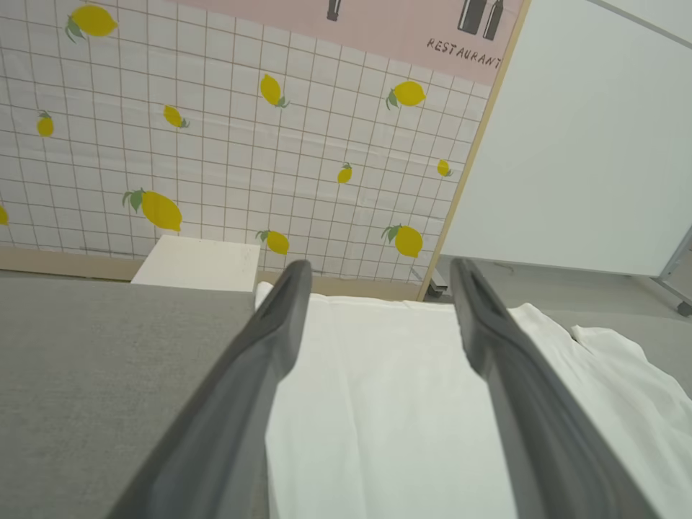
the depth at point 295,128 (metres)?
Depth: 0.746 metres.
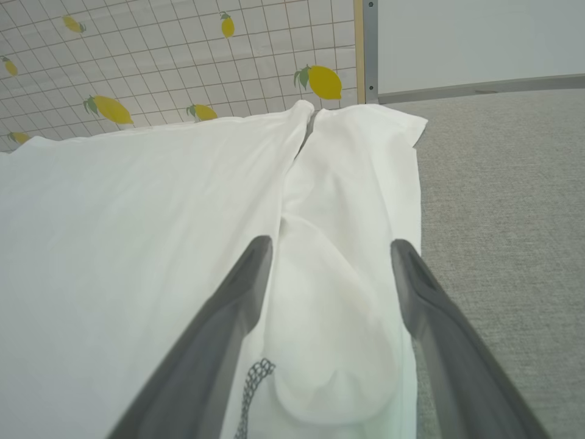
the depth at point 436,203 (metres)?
Depth: 0.180 metres.
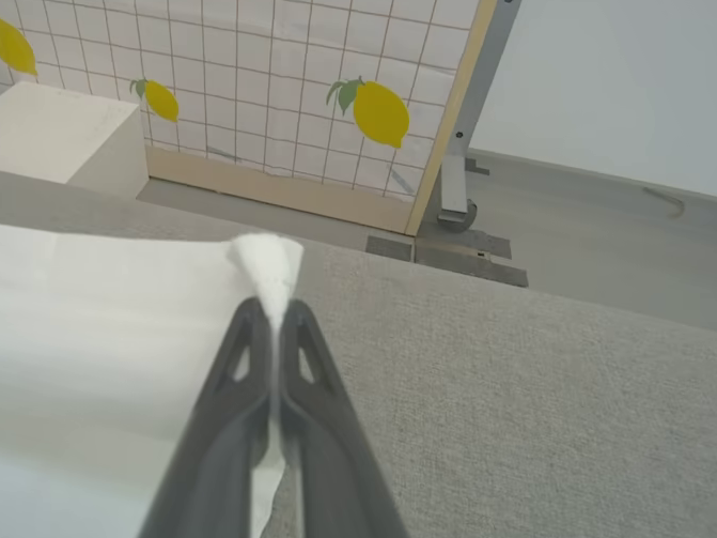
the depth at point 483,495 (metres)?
Depth: 0.218 metres.
